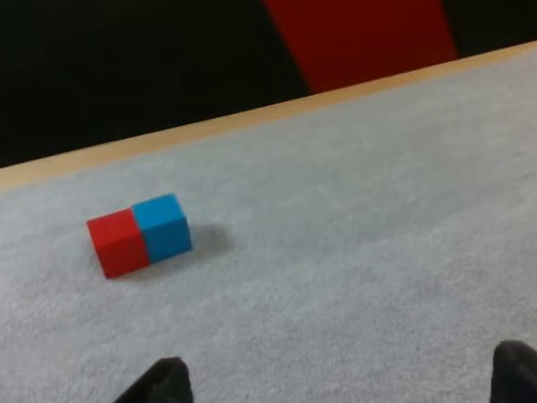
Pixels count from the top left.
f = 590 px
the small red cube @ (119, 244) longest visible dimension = 5cm.
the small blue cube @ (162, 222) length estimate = 5cm.
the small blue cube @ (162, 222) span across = 4cm.
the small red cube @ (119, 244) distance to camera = 48cm.
